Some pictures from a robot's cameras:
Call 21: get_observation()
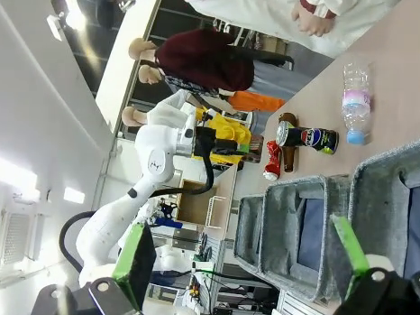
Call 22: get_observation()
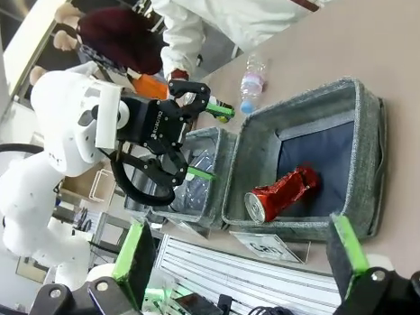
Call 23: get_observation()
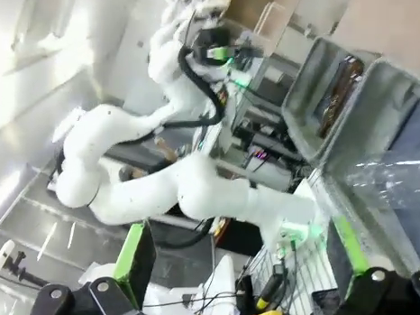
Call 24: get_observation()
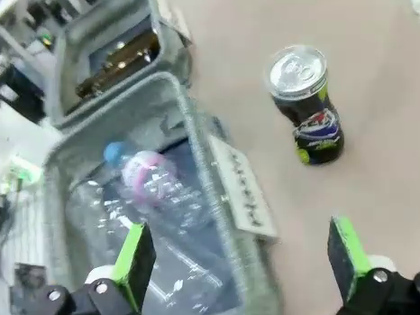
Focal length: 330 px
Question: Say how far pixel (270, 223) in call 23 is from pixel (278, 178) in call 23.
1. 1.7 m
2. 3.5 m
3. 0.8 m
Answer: 1.

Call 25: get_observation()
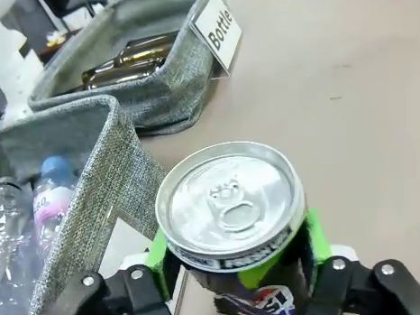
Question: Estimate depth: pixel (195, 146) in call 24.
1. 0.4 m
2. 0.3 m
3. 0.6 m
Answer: 2.

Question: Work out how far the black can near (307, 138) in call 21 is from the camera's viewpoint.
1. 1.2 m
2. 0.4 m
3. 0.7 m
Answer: 3.

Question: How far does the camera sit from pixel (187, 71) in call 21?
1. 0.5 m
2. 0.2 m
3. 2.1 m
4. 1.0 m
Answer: 3.

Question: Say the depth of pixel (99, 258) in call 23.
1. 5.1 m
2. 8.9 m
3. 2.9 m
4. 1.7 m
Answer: 3.

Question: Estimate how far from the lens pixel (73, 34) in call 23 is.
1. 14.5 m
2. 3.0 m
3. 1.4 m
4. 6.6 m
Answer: 2.

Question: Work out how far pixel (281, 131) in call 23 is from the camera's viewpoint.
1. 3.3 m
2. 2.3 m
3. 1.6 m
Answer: 2.

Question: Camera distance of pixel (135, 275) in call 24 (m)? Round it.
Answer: 0.1 m.

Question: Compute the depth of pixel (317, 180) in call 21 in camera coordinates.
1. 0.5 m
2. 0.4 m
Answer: 1.

